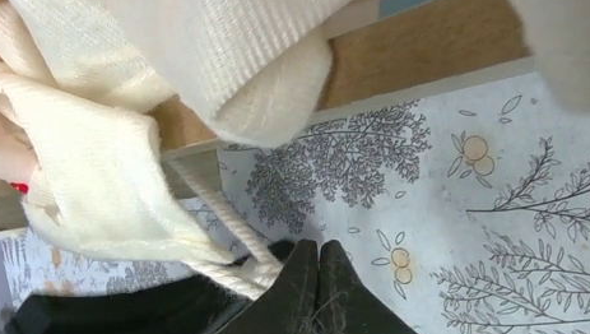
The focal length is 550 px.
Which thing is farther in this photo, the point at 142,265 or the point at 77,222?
the point at 142,265

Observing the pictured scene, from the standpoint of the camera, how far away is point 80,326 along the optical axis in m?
0.21

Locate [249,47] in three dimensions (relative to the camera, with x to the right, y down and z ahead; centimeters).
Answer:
(-0.6, -1.7, 7.8)

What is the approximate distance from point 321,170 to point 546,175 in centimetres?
10.9

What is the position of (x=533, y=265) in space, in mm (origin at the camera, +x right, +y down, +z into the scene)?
(89, 37, 200)

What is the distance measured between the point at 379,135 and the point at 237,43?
172 mm

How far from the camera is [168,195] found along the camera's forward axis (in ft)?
0.44

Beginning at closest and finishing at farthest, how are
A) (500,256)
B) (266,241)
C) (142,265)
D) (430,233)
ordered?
(500,256) → (430,233) → (266,241) → (142,265)

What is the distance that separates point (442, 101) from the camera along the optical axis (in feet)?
0.72

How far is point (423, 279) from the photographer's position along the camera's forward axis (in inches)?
9.23

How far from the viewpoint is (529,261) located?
20.1 cm

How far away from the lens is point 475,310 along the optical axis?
0.22 metres

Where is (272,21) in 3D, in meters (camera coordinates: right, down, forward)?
(-0.003, -0.020, 0.075)

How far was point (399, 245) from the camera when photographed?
0.793 feet

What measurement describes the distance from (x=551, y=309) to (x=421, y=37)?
0.15 m

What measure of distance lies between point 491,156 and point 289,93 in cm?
13.9

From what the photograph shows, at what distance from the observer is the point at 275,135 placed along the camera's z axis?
9.8cm

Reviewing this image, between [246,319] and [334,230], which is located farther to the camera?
[334,230]

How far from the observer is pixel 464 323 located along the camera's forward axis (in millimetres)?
222

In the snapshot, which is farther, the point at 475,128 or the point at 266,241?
the point at 266,241

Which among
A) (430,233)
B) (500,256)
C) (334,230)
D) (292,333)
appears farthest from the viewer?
(334,230)

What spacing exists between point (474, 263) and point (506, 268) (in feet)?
0.04
